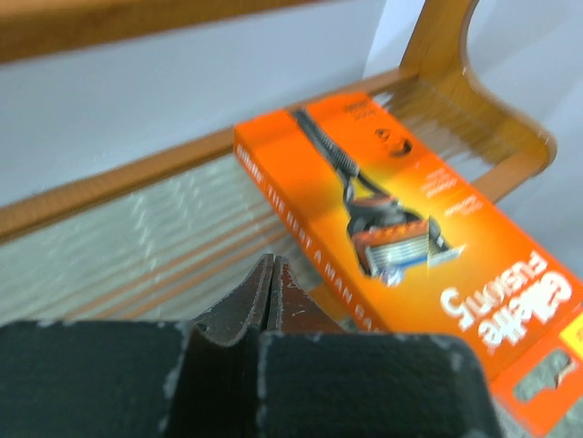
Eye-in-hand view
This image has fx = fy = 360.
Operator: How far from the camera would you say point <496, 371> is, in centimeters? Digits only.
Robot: 13.9
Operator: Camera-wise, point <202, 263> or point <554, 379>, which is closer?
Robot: point <554, 379>
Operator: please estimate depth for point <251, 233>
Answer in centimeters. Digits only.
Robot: 38.0
